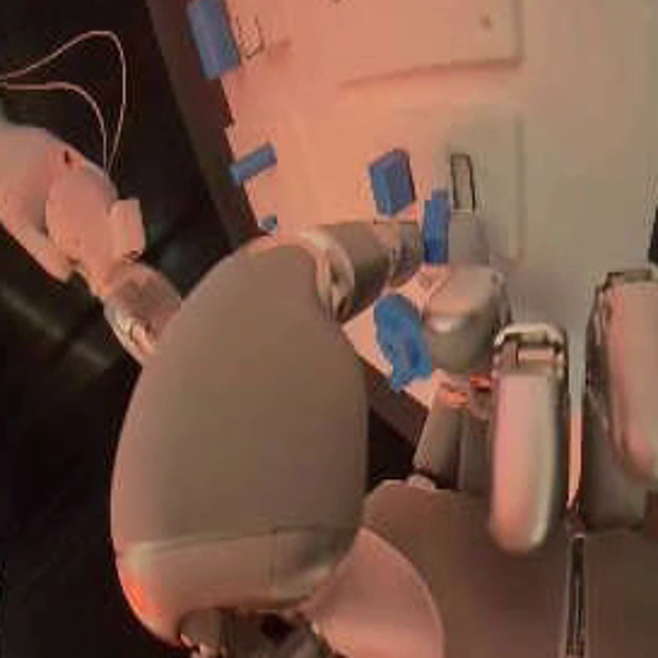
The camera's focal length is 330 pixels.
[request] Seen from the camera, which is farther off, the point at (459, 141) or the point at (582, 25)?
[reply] That's the point at (459, 141).
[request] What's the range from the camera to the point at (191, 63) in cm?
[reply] About 38.3 cm from the camera.
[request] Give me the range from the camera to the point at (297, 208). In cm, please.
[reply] 28.0 cm or so.
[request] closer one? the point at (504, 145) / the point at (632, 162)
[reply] The point at (632, 162), I think.
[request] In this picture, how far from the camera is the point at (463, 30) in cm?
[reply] About 8.7 cm.
